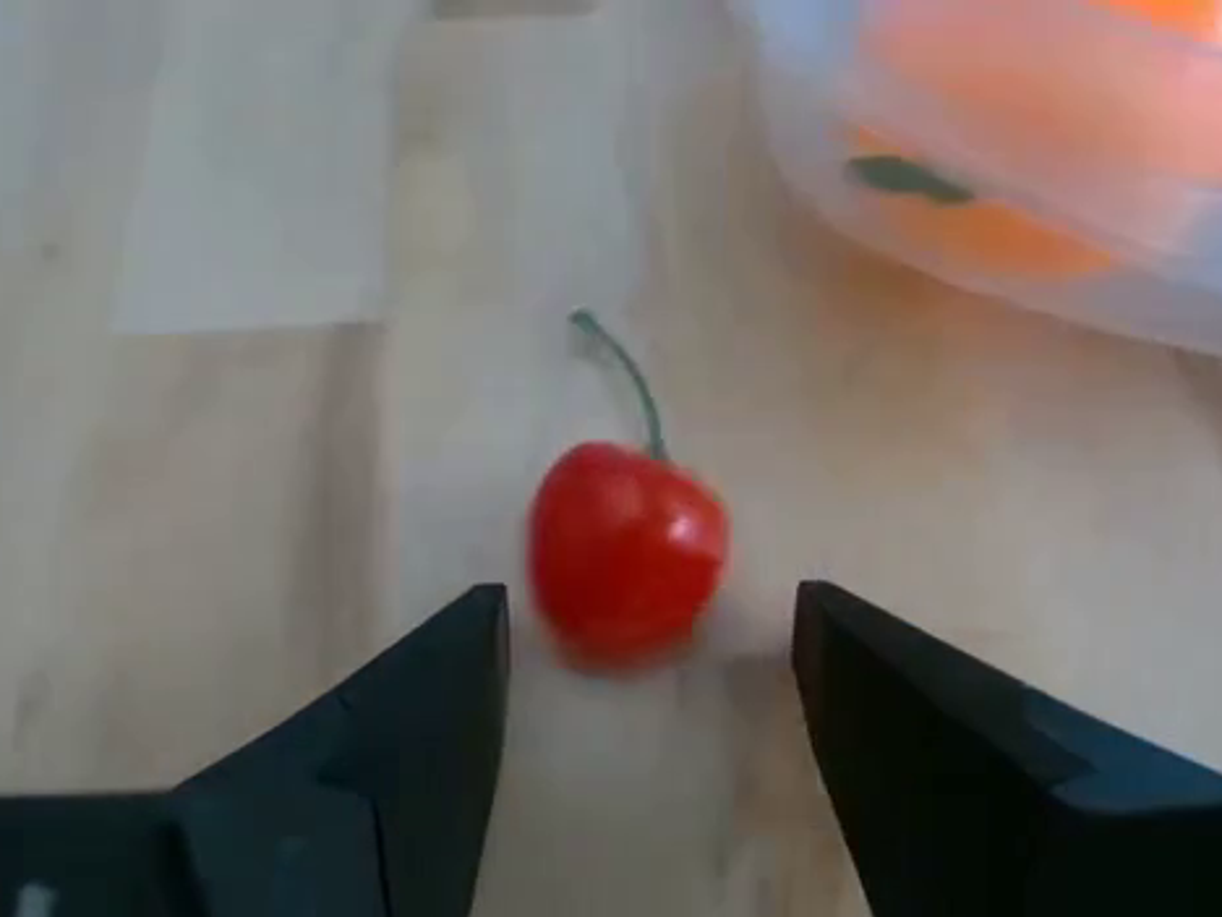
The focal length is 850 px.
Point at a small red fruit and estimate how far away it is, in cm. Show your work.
Position in the image: (627, 531)
Edge pixels: (543, 480), (727, 519)
Size in the image = √((727 - 543)² + (519 - 480)²) = 188 px
Physical size ≈ 2.5 cm
Depth = focal length × physical size / size in the image = 850 × 2.5 / 188 = 11.3 cm
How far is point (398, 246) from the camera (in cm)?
14.2
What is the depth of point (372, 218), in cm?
14.4
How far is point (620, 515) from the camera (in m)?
0.108
